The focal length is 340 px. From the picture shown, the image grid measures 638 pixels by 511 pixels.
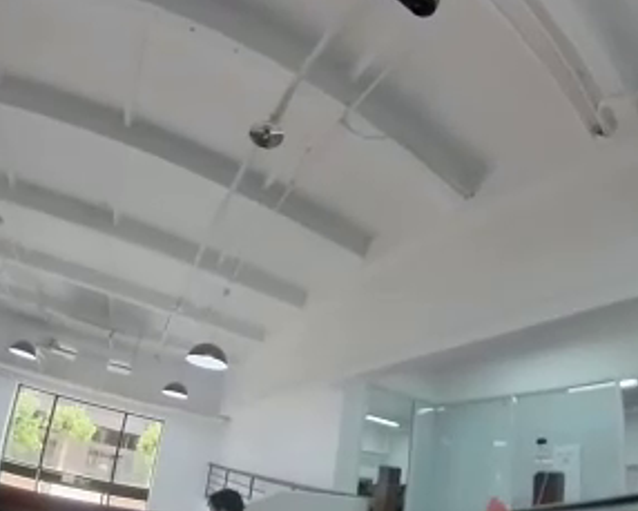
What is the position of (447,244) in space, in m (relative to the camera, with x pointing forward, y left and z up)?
(3.070, -1.168, 0.143)

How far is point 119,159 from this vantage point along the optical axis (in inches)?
131.18

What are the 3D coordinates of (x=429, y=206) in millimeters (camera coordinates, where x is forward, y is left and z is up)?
(3358, -1070, 516)

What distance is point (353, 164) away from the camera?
3159 millimetres

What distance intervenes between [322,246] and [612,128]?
3030mm

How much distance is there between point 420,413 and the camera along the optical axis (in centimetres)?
415.5

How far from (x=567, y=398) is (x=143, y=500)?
665.3cm

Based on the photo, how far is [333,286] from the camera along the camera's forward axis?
4539 millimetres

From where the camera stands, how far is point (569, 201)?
85.80 inches

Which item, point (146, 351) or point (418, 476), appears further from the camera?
point (146, 351)

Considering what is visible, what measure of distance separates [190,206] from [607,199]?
3.84 metres

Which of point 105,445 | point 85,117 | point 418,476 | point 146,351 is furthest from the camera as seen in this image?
point 146,351

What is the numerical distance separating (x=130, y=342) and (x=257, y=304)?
2650mm

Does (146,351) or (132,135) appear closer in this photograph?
(132,135)

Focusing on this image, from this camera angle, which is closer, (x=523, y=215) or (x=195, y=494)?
(x=523, y=215)

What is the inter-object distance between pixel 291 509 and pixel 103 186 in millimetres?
3858

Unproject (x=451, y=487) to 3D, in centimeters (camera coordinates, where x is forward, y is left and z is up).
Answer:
(335.2, -172.5, -284.3)

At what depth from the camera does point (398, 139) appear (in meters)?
2.58

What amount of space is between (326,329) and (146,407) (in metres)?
3.70

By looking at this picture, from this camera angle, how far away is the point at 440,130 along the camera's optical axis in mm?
2642

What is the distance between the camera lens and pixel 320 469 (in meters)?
3.25

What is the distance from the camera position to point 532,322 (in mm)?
2036

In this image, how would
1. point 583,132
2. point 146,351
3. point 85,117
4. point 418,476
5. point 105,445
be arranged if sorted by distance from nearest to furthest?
1. point 583,132
2. point 85,117
3. point 418,476
4. point 105,445
5. point 146,351
